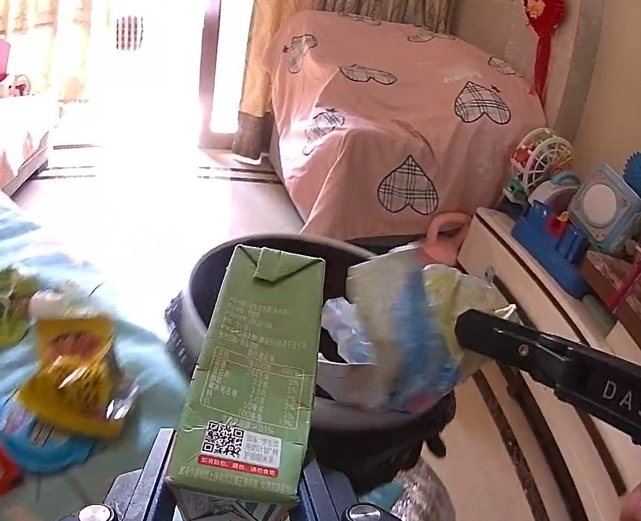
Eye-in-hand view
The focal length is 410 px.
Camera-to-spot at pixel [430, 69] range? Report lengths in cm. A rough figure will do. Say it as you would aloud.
One hundred thirty-eight centimetres
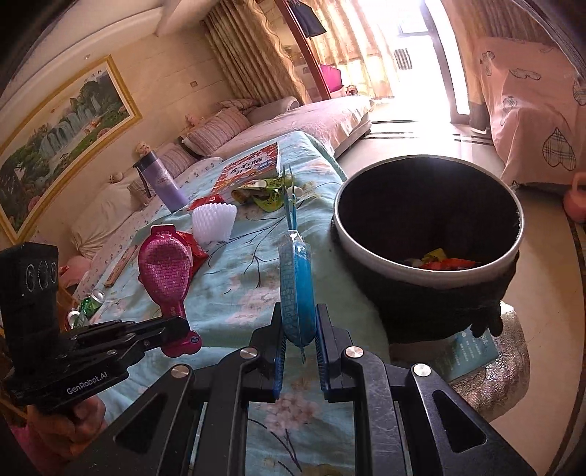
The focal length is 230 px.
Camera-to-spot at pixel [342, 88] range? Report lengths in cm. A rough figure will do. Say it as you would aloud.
Two hundred sixty-nine centimetres
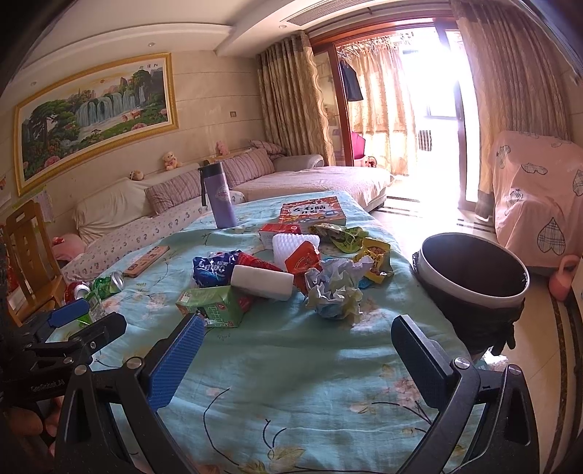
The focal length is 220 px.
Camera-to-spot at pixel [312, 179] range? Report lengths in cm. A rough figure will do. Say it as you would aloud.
One hundred seventy-four centimetres
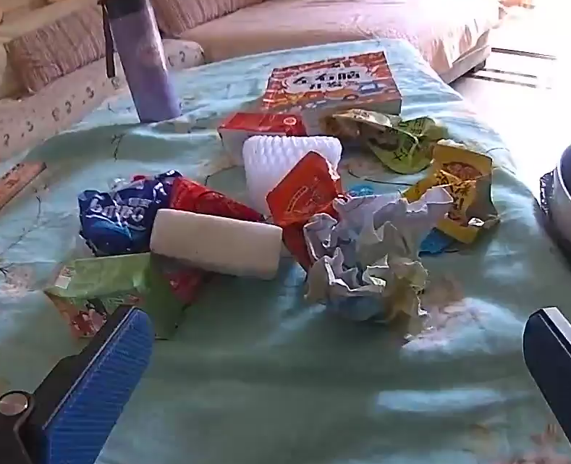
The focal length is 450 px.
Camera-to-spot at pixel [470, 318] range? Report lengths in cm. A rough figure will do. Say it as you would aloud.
Twenty-three centimetres
